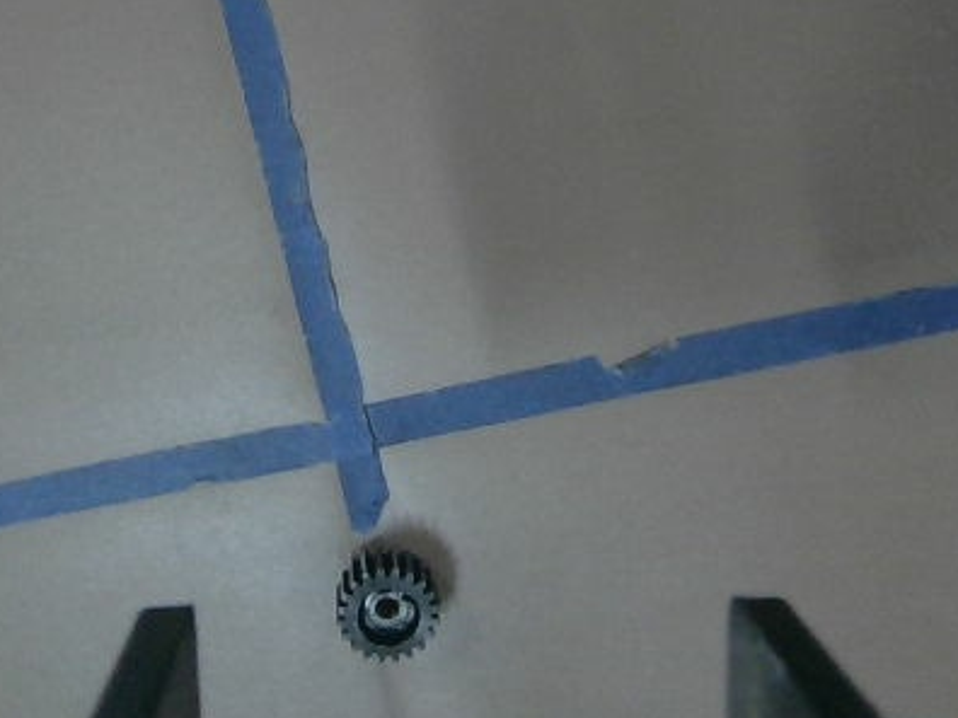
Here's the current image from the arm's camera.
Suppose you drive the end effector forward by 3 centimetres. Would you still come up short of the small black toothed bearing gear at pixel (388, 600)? yes
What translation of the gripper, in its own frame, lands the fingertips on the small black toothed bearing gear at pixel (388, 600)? left: 0.9 centimetres, down: 2.9 centimetres, forward: 8.1 centimetres
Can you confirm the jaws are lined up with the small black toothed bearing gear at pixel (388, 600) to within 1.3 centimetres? no
